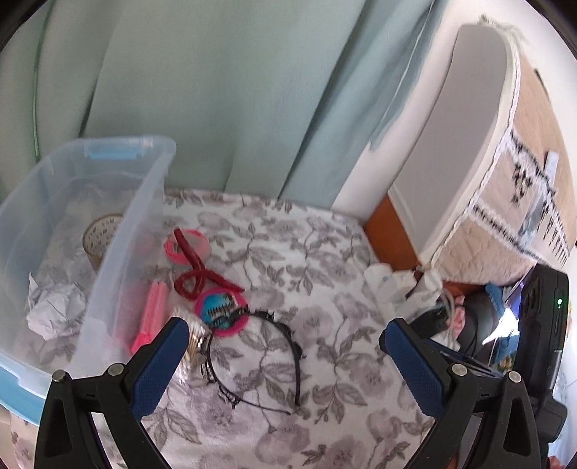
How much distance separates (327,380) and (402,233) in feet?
0.970

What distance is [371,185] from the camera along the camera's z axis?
502mm

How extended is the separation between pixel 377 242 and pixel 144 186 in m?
0.445

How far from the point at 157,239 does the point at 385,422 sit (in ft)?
1.377

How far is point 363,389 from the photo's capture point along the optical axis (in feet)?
0.838

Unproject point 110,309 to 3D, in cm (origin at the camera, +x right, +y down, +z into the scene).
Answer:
(-10.6, 4.2, 10.4)

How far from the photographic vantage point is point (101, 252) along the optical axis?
0.272m

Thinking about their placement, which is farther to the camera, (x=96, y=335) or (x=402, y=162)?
(x=402, y=162)

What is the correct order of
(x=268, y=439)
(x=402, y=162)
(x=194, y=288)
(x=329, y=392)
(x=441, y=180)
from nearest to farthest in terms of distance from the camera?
1. (x=268, y=439)
2. (x=329, y=392)
3. (x=194, y=288)
4. (x=441, y=180)
5. (x=402, y=162)

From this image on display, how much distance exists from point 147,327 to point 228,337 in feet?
0.336

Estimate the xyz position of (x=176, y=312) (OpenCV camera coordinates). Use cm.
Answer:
(-13.4, 9.1, 24.6)

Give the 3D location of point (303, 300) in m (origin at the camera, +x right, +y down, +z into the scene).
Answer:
(0.023, 0.098, 0.341)

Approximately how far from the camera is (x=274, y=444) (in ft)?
0.589

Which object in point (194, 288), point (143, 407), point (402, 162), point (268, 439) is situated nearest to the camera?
point (143, 407)

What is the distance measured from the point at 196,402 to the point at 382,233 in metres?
0.448

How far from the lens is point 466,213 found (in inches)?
11.69

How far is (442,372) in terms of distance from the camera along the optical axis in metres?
0.059

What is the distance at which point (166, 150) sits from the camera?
237mm

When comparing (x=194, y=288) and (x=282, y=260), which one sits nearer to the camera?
(x=194, y=288)

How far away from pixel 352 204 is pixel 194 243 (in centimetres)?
37.1

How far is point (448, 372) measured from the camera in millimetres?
58

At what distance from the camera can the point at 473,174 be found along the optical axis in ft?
0.876

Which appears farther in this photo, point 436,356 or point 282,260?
point 282,260
